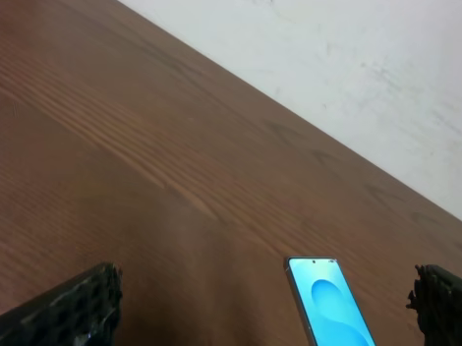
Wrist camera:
The in-plane displacement between the gripper axis and the phone amounts to 6.3 centimeters right and 18.3 centimeters down.
Along the tool axis, the phone sits beyond the tool tip by 12.7 centimeters.
